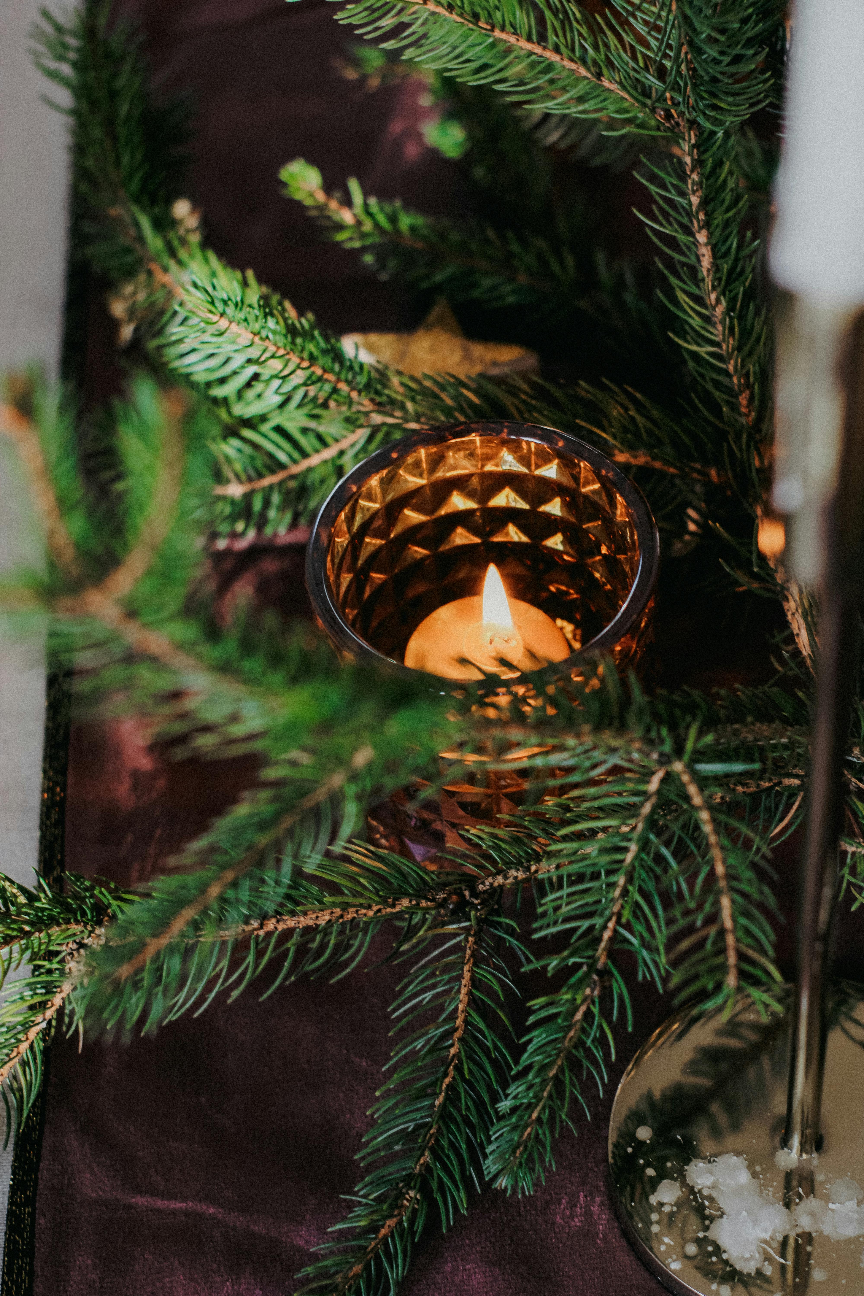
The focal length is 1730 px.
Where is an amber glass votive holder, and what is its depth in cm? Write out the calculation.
Position in the image: (474, 526)
Endpoints: (311, 539), (658, 544)
Apparent size = √((658 − 311)² + (544 − 539)²) = 347 px
Physical size ≈ 7.9 cm
Distance from the camera = focal length × physical size ÷ apparent size = 1730 × 7.9 ÷ 347 = 39.4 cm
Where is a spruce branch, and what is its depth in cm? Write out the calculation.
Position in the image: (713, 271)
Endpoints: (682, 118), (749, 426)
Apparent size = √((749 − 682)² + (426 − 118)²) = 315 px
Physical size ≈ 7.0 cm
Distance from the camera = focal length × physical size ÷ apparent size = 1730 × 7.0 ÷ 315 = 38.4 cm
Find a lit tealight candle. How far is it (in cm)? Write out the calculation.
Position in the image: (486, 636)
Endpoints: (408, 643), (560, 630)
Apparent size = √((560 − 408)² + (643 − 630)²) = 153 px
Physical size ≈ 3.5 cm
Distance from the camera = focal length × physical size ÷ apparent size = 1730 × 3.5 ÷ 153 = 39.6 cm
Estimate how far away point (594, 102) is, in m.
0.37
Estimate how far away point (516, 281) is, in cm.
48.2
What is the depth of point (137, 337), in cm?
50.4
